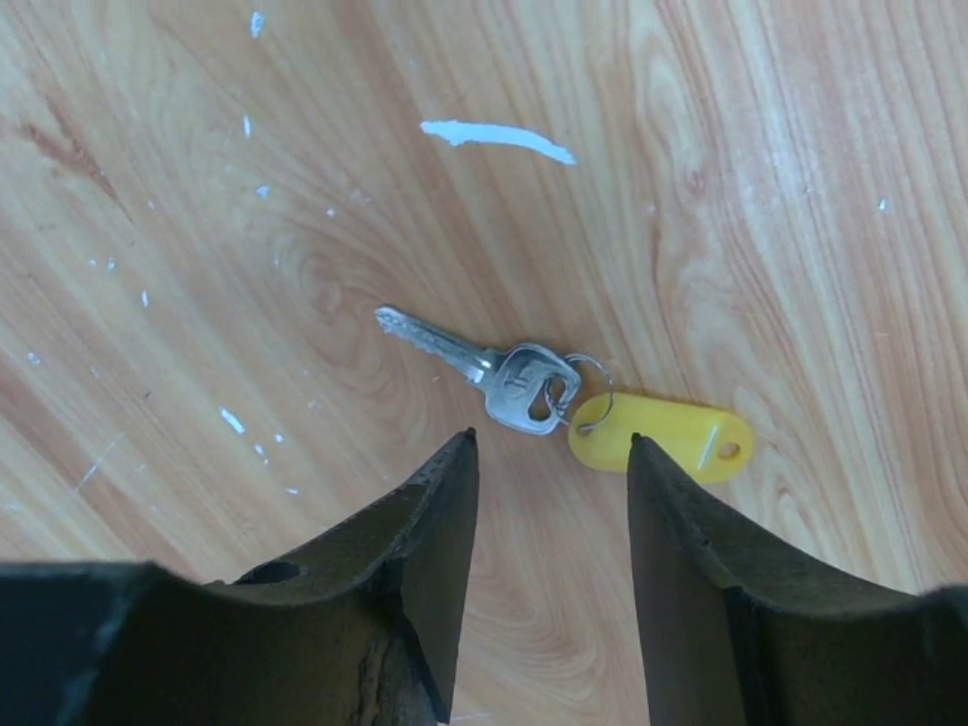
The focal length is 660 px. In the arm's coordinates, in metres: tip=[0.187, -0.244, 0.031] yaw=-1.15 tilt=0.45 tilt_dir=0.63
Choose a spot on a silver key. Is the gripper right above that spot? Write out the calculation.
Silver key: pixel (508, 374)
Spot straight below the gripper: (561, 402)
Offset right in the image ~ -0.014 m
Offset up in the image ~ 0.007 m
Image right, in the arm's axes = (cos(yaw), sin(yaw)) = (cos(-1.15), sin(-1.15)) = (0.408, -0.913)
Image up, in the arm's axes = (-sin(yaw), cos(yaw)) = (0.913, 0.408)
Move = offset right * image right + offset up * image up = -0.014 * (0.408, -0.913) + 0.007 * (0.913, 0.408) = (0.001, 0.016) m
New position = tip + move = (0.187, -0.244) + (0.001, 0.016) = (0.188, -0.228) m
Length of the move = sqrt(0.001**2 + 0.016**2) = 0.016 m
Lined up (within 0.02 m)? 0.016 < 0.02, so yes
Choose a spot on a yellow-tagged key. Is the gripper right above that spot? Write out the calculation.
Yellow-tagged key: pixel (701, 434)
Spot straight below the gripper: (561, 402)
Offset right in the image ~ 0.036 m
Offset up in the image ~ -0.007 m
Image right, in the arm's axes = (cos(yaw), sin(yaw)) = (cos(-1.15), sin(-1.15)) = (0.408, -0.913)
Image up, in the arm's axes = (-sin(yaw), cos(yaw)) = (0.913, 0.408)
Move = offset right * image right + offset up * image up = 0.036 * (0.408, -0.913) + (-0.007) * (0.913, 0.408) = (0.008, -0.036) m
New position = tip + move = (0.187, -0.244) + (0.008, -0.036) = (0.195, -0.280) m
Length of the move = sqrt(0.008**2 + (-0.036)**2) = 0.037 m
Lined up (within 0.02 m)? 0.037 >= 0.02, so no
